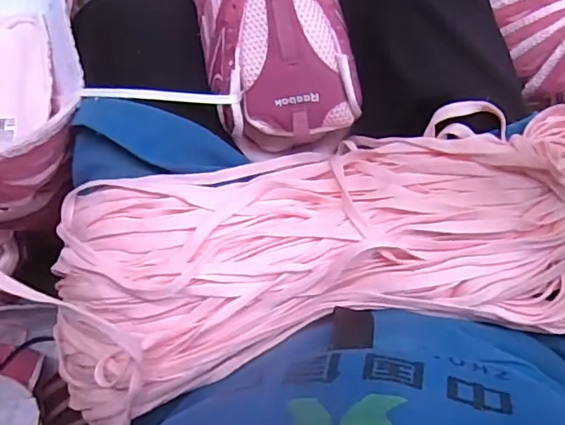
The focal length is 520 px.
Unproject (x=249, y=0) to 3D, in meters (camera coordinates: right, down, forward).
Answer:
(-0.022, -0.143, 0.345)

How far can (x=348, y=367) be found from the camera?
0.264 metres

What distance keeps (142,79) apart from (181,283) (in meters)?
0.175

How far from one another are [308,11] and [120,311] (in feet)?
0.759

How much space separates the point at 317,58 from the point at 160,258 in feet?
0.547

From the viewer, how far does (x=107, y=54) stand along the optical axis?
389mm

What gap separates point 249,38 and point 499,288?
22.8 cm

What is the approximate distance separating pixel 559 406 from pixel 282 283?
0.523 ft

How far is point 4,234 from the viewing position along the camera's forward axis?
565mm

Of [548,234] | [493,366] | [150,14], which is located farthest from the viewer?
[150,14]

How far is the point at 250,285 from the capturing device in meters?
0.324

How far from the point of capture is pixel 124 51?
1.295 ft

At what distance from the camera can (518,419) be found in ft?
0.774

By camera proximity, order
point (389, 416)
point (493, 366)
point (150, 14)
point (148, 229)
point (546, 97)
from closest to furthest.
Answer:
point (389, 416)
point (493, 366)
point (148, 229)
point (150, 14)
point (546, 97)

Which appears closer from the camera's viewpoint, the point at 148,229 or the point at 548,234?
the point at 548,234

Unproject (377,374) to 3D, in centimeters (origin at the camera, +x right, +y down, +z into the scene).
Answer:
(4.6, 7.8, 25.4)

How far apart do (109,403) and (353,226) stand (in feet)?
0.643

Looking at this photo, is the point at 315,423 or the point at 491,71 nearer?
the point at 315,423

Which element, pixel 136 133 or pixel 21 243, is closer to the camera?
pixel 136 133

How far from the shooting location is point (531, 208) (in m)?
0.312

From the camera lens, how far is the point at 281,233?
1.090 ft

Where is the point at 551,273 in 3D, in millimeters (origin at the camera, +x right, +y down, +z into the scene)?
(164, 37, 315)

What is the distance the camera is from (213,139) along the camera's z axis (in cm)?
36.3
